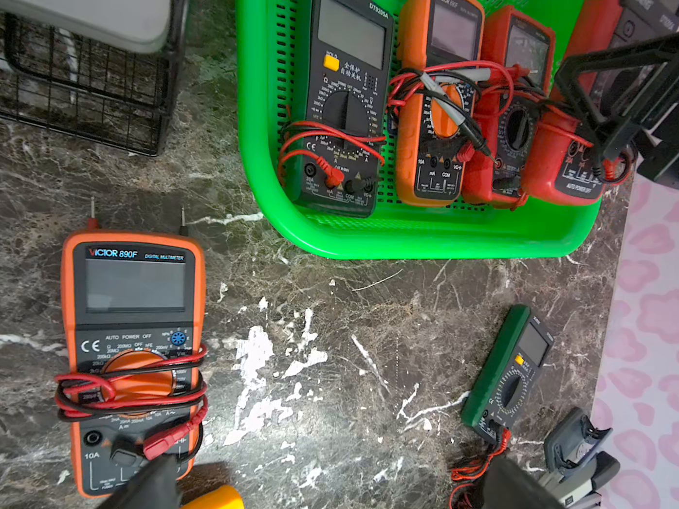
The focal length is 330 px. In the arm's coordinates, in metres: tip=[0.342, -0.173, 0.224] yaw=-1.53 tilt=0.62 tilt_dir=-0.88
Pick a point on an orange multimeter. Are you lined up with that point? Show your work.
Orange multimeter: pixel (133, 278)
Spot straight below the gripper: (211, 331)
Error right in the image ≈ -0.052 m
Error up in the image ≈ 0.046 m
Image right, in the arm's axes = (cos(yaw), sin(yaw)) = (cos(-1.53), sin(-1.53)) = (0.041, -0.999)
Image up, in the arm's axes = (-sin(yaw), cos(yaw)) = (0.999, 0.041)
Move = error right × image right + error up × image up = -0.052 × (0.041, -0.999) + 0.046 × (0.999, 0.041) = (0.044, 0.054) m
Goal = tip + move = (0.342, -0.173) + (0.044, 0.054) = (0.386, -0.119) m
Distance to move = √(0.044² + 0.054²) = 0.070 m
Lined up (within 0.02 m)? 0.070 ≥ 0.02, so no
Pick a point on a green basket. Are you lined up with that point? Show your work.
Green basket: pixel (373, 240)
Spot straight below the gripper: (211, 331)
Error right in the image ≈ 0.091 m
Error up in the image ≈ 0.068 m
Image right, in the arm's axes = (cos(yaw), sin(yaw)) = (cos(-1.53), sin(-1.53)) = (0.041, -0.999)
Image up, in the arm's axes = (-sin(yaw), cos(yaw)) = (0.999, 0.041)
Move = error right × image right + error up × image up = 0.091 × (0.041, -0.999) + 0.068 × (0.999, 0.041) = (0.072, -0.088) m
Goal = tip + move = (0.342, -0.173) + (0.072, -0.088) = (0.414, -0.261) m
Distance to move = √(0.072² + (-0.088)²) = 0.114 m
Lined up (within 0.02 m)? 0.114 ≥ 0.02, so no
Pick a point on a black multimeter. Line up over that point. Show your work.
Black multimeter: pixel (515, 359)
Spot straight below the gripper: (211, 331)
Error right in the image ≈ 0.367 m
Error up in the image ≈ -0.071 m
Image right, in the arm's axes = (cos(yaw), sin(yaw)) = (cos(-1.53), sin(-1.53)) = (0.041, -0.999)
Image up, in the arm's axes = (-sin(yaw), cos(yaw)) = (0.999, 0.041)
Move = error right × image right + error up × image up = 0.367 × (0.041, -0.999) + (-0.071) × (0.999, 0.041) = (-0.056, -0.370) m
Goal = tip + move = (0.342, -0.173) + (-0.056, -0.370) = (0.286, -0.543) m
Distance to move = √((-0.056)² + (-0.370)²) = 0.374 m
Lined up before the move (within 0.02 m)? 0.374 ≥ 0.02, so no
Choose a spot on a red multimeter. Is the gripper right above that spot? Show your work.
Red multimeter: pixel (519, 41)
Spot straight below the gripper: (211, 331)
Error right in the image ≈ 0.274 m
Error up in the image ≈ 0.246 m
Image right, in the arm's axes = (cos(yaw), sin(yaw)) = (cos(-1.53), sin(-1.53)) = (0.041, -0.999)
Image up, in the arm's axes = (-sin(yaw), cos(yaw)) = (0.999, 0.041)
Move = error right × image right + error up × image up = 0.274 × (0.041, -0.999) + 0.246 × (0.999, 0.041) = (0.257, -0.264) m
Goal = tip + move = (0.342, -0.173) + (0.257, -0.264) = (0.599, -0.437) m
Distance to move = √(0.257² + (-0.264)²) = 0.368 m
Lined up (within 0.02 m)? 0.368 ≥ 0.02, so no
